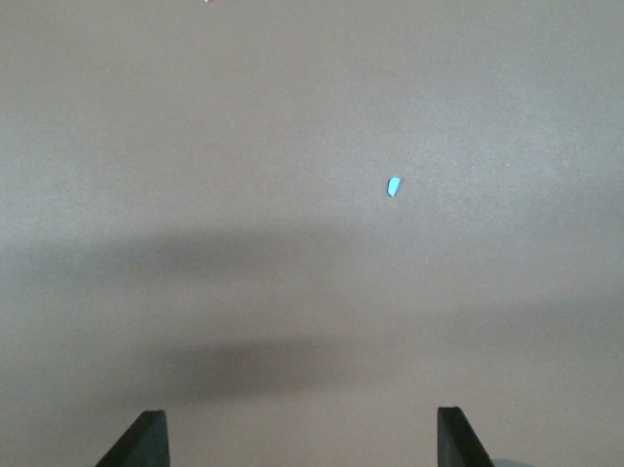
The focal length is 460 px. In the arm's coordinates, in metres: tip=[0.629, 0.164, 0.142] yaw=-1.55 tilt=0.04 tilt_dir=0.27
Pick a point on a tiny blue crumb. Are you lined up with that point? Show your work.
Tiny blue crumb: pixel (395, 180)
Spot straight below the gripper: (317, 319)
Gap right in the picture ≈ 0.053 m
Gap up in the picture ≈ 0.092 m
Picture right, in the arm's axes = (cos(yaw), sin(yaw)) = (cos(-1.55), sin(-1.55)) = (0.021, -1.000)
Picture up, in the arm's axes = (-sin(yaw), cos(yaw)) = (1.000, 0.021)
Move = gap right * picture right + gap up * picture up = 0.053 * (0.021, -1.000) + 0.092 * (1.000, 0.021) = (0.093, -0.051) m
Target = tip + move = (0.629, 0.164) + (0.093, -0.051) = (0.722, 0.113) m
Length of the move = sqrt(0.093^2 + (-0.051)^2) = 0.106 m
Lined up (within 0.02 m)? 0.106 >= 0.02, so no
